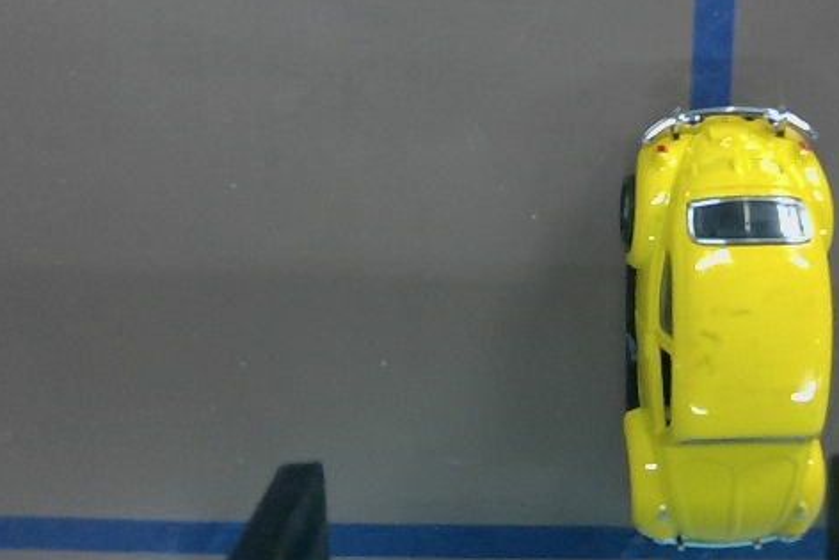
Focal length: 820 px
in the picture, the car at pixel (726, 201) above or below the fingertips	above
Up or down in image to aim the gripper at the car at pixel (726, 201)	up
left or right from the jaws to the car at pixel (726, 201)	right
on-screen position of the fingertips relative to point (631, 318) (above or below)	below
